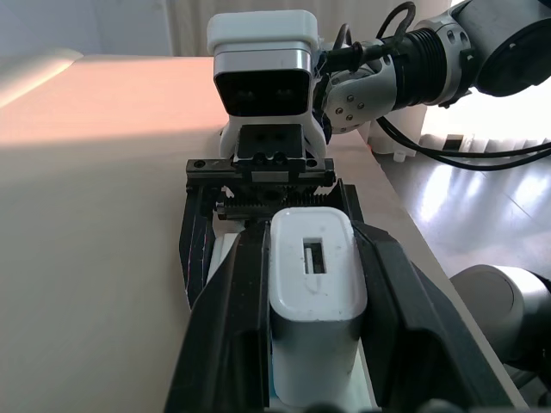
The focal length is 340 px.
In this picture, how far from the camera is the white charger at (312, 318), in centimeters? approximately 7.1 centimeters
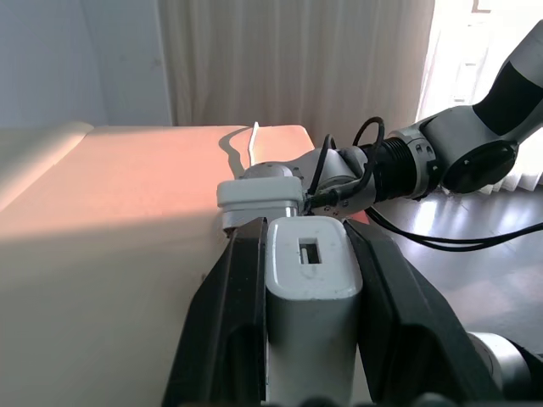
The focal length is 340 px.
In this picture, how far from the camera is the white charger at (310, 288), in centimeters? approximately 7.1 centimeters
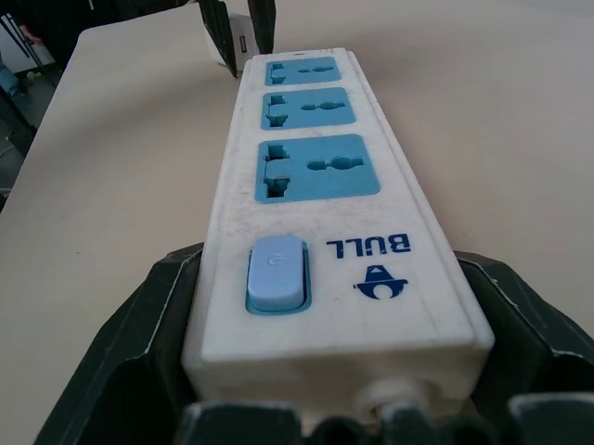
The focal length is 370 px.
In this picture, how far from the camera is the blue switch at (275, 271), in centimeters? approximately 6.9 centimeters
